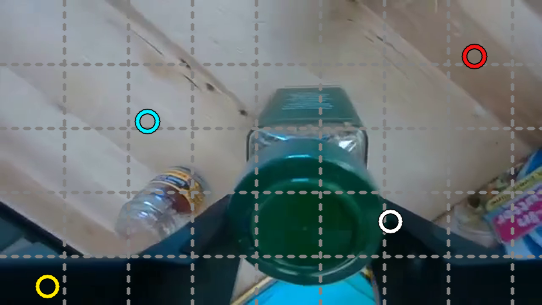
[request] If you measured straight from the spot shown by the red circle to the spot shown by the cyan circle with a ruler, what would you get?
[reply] 20.5 cm
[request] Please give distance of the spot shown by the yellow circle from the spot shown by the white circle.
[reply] 7.5 cm
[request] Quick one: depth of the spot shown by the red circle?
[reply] 14.3 cm
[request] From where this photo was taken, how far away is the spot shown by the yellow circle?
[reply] 3.5 cm
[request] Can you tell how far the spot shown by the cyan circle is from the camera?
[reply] 19.6 cm
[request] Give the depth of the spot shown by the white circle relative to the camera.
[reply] 7.8 cm
